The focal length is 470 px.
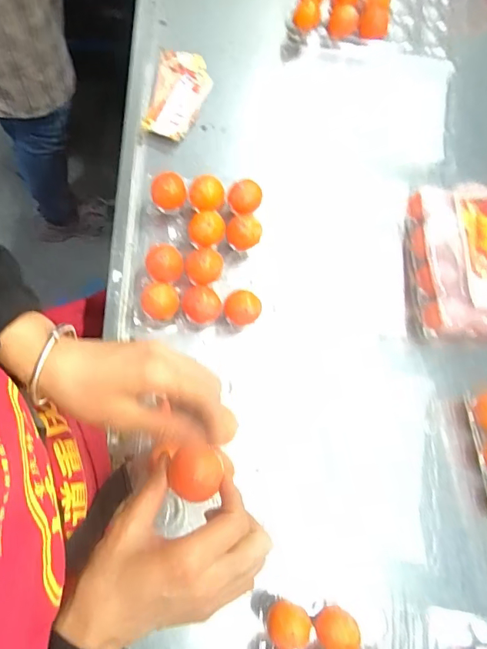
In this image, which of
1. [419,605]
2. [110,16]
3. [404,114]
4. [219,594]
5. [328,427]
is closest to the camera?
[219,594]

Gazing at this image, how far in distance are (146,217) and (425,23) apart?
0.483 metres

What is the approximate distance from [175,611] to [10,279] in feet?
0.823

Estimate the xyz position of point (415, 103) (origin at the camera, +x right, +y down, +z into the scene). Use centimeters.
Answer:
(21.4, -29.2, 66.9)

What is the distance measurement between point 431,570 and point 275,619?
168 millimetres

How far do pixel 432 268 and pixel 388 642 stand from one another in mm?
395

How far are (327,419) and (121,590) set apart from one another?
1.125ft

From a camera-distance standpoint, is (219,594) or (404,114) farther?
(404,114)

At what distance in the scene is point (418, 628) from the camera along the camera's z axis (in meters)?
0.499

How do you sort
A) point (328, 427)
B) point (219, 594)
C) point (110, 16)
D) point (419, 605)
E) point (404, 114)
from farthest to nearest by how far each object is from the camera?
point (110, 16) → point (404, 114) → point (328, 427) → point (419, 605) → point (219, 594)

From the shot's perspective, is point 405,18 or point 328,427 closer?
point 328,427

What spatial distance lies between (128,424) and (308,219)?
40.7 centimetres

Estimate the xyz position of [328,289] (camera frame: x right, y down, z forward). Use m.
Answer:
(0.097, -0.045, 0.633)

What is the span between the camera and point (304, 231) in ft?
2.083

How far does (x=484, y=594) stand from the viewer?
53.2 centimetres

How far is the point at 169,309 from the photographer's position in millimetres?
515

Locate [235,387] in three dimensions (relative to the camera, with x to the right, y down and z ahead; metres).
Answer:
(-0.020, 0.077, 0.576)

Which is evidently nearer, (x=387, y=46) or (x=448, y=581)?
(x=448, y=581)

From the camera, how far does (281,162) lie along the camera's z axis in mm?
639

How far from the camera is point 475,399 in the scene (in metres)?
0.565

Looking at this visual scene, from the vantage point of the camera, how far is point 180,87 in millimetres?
623

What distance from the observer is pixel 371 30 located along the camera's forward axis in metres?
0.686

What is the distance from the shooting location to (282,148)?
64.2cm
